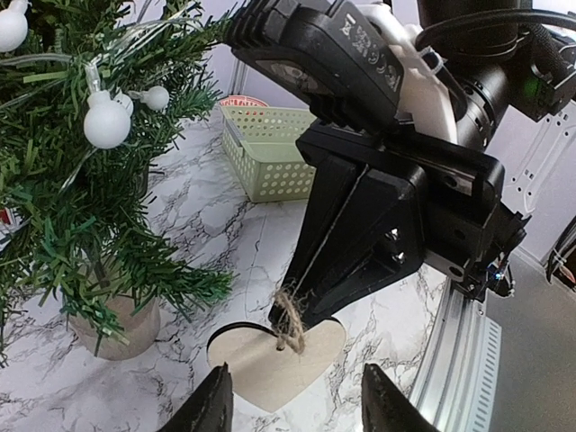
Query: What distance is the point at 272,140 from the camera at, in centimeters?
Result: 63.2 centimetres.
Query: Between the point at 272,140 and the point at 509,173, how far is it, in centimeters?
Result: 55.7 centimetres.
Query: The point at 509,173 is further than the point at 415,301 by how much, in centimeters?
Result: 18.5 centimetres.
Query: the point at 94,387 further from lens than the point at 230,66
Answer yes or no.
Result: No.
Query: How far does the camera sit from the point at 464,220, in centimeters?
Result: 11.1 centimetres.
Query: Report the depth value at the point at 130,410. Measure in centimeters.
Result: 20.7 centimetres.
Query: dist the point at 130,410 to the point at 94,387, in centimeters?
Result: 4.2 centimetres.
